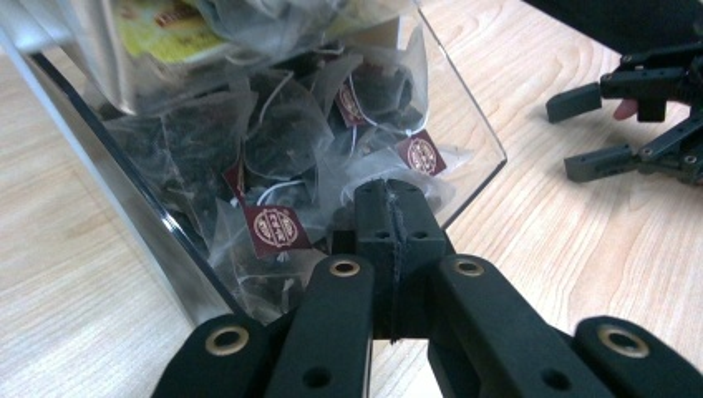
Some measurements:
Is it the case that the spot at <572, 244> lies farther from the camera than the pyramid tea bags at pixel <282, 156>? yes
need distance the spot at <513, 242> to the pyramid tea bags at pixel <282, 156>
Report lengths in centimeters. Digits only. 16.4
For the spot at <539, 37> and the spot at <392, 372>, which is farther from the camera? spot at <539, 37>
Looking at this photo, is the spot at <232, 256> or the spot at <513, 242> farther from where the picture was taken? spot at <513, 242>
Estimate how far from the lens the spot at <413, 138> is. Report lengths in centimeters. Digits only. 15.4
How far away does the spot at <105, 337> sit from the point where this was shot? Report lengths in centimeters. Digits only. 15.9
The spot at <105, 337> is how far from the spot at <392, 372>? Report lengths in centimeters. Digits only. 13.1
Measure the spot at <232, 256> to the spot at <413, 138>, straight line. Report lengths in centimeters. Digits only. 8.7
